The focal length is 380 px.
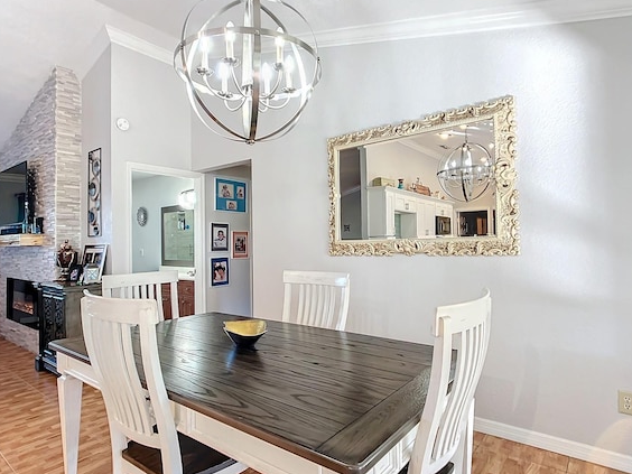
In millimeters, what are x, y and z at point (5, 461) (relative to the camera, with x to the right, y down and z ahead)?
(-1795, 1296, 2170)

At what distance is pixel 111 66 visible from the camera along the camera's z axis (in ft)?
12.1

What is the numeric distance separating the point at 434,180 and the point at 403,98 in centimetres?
66

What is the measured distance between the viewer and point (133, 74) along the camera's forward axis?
12.6 feet

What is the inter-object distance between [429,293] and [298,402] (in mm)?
1713

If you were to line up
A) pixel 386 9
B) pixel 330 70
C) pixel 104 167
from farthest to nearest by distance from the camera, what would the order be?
pixel 104 167, pixel 330 70, pixel 386 9

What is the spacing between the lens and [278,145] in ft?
11.5

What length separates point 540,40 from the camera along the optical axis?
2.24 meters

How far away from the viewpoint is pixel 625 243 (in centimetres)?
201

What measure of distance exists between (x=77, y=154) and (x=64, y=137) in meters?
0.20

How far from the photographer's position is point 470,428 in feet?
4.80

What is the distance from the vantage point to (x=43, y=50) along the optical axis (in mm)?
3919

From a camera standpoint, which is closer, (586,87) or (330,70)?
(586,87)

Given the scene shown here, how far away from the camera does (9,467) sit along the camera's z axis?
210 centimetres

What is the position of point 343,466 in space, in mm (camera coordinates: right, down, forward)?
(62, 514, 836)

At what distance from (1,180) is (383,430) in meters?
6.04

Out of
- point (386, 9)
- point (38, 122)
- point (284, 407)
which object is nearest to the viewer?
point (284, 407)

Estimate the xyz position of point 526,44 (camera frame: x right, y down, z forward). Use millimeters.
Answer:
(1263, -1156, 2289)

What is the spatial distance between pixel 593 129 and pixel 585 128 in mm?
38

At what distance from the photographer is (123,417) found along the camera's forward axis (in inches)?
54.9

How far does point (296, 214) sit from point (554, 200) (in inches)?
76.7

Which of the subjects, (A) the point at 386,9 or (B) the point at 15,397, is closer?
(A) the point at 386,9

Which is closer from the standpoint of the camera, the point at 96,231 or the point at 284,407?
the point at 284,407
